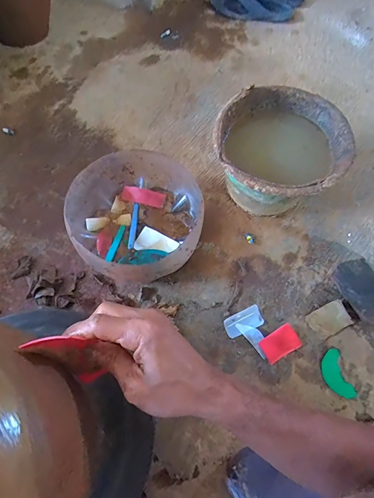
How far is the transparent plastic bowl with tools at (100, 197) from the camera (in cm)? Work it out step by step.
Edges: (63, 216), (204, 216)
Real size ≈ 27.6 cm
Size in the image = 204 − 63 = 141 px
Focal length ≈ 310 px
Distance = focal length × real size / size in the image = 310 × 27.6 / 141 = 60.7 cm
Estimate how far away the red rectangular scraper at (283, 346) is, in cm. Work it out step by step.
Edges: (263, 353), (296, 333)
Real size ≈ 7.2 cm
Size in the image = √((296 − 263)² + (353 − 333)²) = 39 px
Distance = focal length × real size / size in the image = 310 × 7.2 / 39 = 57.2 cm
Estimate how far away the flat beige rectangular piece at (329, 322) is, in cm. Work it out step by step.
Edges: (312, 330), (346, 309)
Real size ≈ 7.6 cm
Size in the image = √((346 − 312)² + (330 − 309)²) = 40 px
Distance = focal length × real size / size in the image = 310 × 7.6 / 40 = 58.9 cm
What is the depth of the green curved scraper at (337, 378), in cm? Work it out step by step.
Edges: (329, 349), (350, 399)
Real size ≈ 10.0 cm
Size in the image = √((350 − 329)² + (399 − 349)²) = 54 px
Distance = focal length × real size / size in the image = 310 × 10.0 / 54 = 57.4 cm
